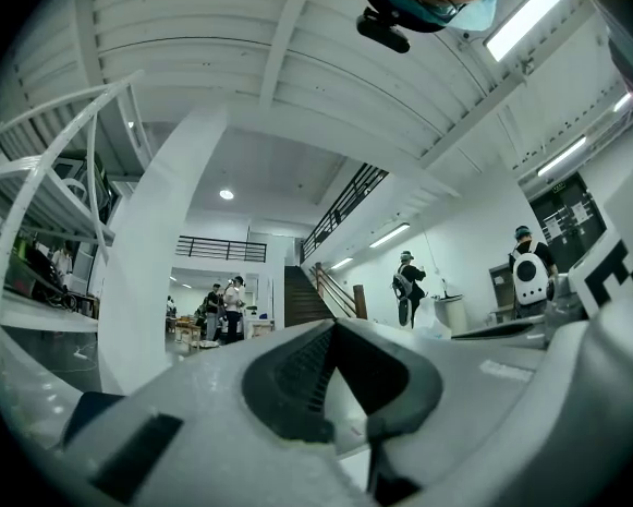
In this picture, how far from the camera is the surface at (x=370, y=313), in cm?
approximately 412.3 centimeters
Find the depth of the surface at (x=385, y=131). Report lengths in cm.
approximately 143.3 centimeters
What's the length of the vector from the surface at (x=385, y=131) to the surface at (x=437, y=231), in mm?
approximately 2167 millimeters
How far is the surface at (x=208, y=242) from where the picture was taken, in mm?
approximately 5462 millimeters
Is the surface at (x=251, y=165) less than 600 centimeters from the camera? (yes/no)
yes
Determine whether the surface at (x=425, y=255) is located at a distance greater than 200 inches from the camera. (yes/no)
no
